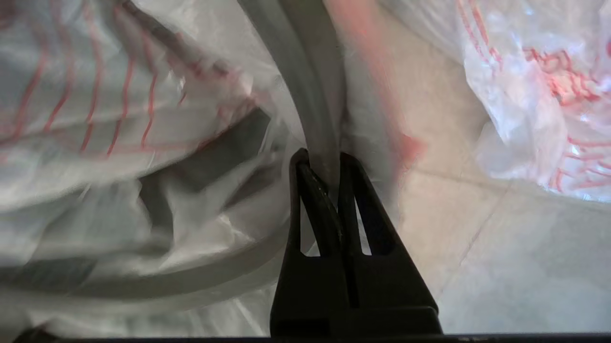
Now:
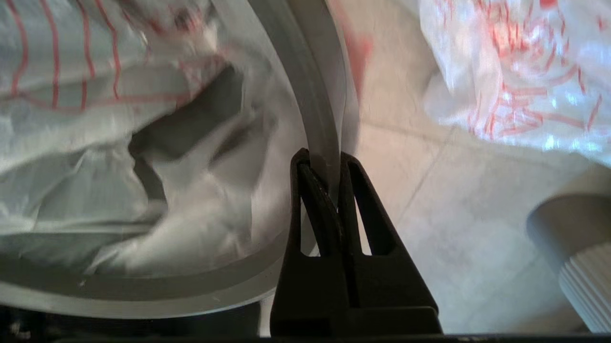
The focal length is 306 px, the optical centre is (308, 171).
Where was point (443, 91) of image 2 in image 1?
[498, 141]
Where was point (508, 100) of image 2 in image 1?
[576, 153]
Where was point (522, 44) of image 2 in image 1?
[590, 94]
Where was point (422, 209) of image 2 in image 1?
[481, 260]
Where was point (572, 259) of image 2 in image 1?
out of view
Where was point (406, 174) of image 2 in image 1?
[461, 222]
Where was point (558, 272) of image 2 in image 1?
out of view
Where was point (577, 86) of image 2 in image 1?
out of view
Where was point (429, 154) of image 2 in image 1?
[486, 202]
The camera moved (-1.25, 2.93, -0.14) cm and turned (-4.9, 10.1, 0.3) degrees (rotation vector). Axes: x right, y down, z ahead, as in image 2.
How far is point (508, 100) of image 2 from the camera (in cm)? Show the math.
Match in image 1: (576, 153)
Lens distortion: small
Without the rotation = (576, 153) rotated by (4.9, -10.1, -0.3) degrees = (494, 129)
Disparity in y = 129 − 100 = 29 px
Pixels from centre = 129 − 171 = -42 px
Depth = (focal length × move down − pixels from centre × move ahead) ÷ disparity = (306 × 2.93 − (-42) × (-0.14)) ÷ 29 = (896.58 − 5.88) ÷ 29 = 890.7 ÷ 29 = 30.7 cm
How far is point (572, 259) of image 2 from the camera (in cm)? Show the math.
Match in image 1: out of view, so can't triangulate
Depth by eye ≈ 43.5 cm
